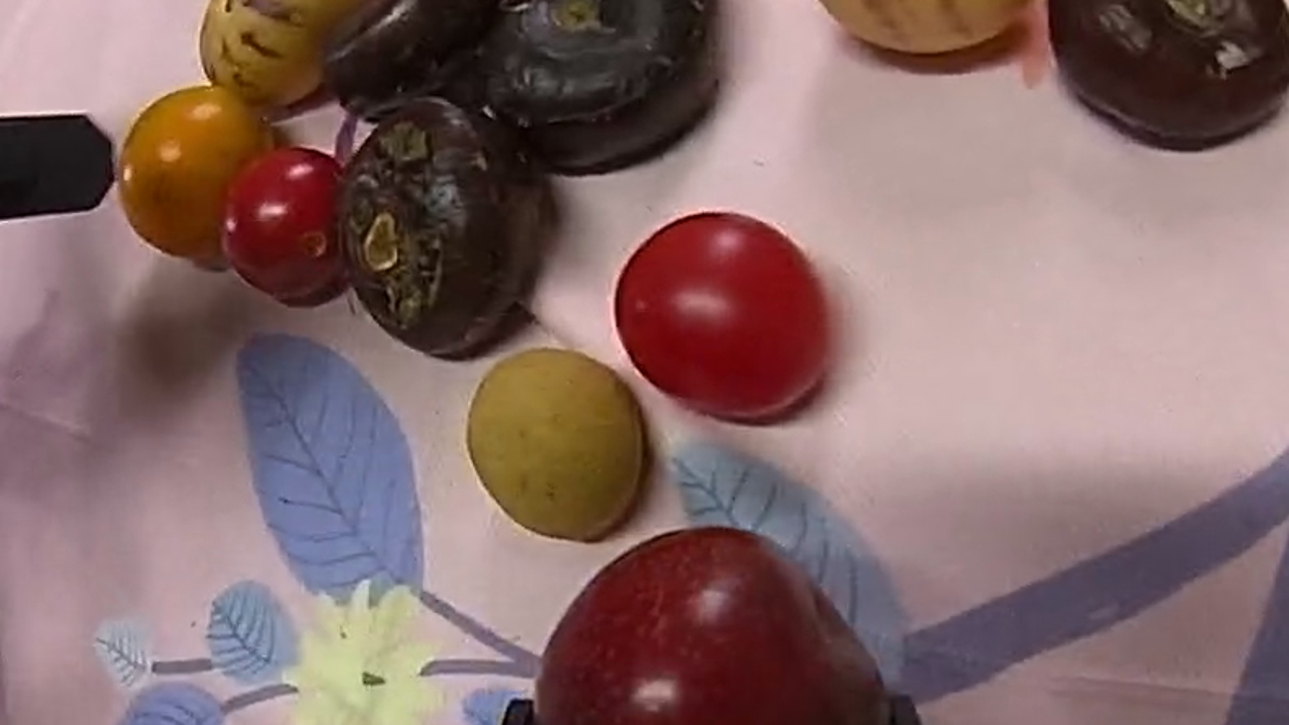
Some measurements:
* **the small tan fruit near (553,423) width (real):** 2.9 centimeters
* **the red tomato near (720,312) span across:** 3.2 centimeters
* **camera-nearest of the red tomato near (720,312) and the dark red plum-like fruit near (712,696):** The dark red plum-like fruit
